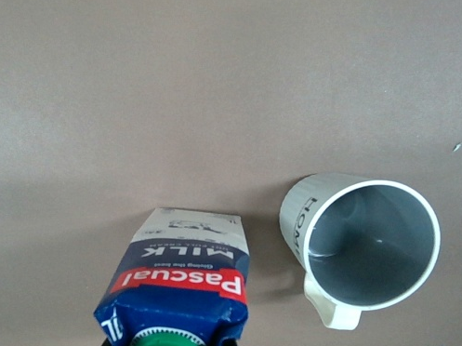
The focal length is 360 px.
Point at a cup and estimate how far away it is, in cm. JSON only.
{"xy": [363, 243], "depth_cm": 29.8}
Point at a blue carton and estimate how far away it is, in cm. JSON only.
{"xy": [178, 293], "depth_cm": 14.5}
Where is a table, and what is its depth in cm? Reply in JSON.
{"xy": [79, 108], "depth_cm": 30.1}
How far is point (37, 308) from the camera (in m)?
0.34
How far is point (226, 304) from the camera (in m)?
0.14
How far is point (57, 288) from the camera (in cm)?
33.6
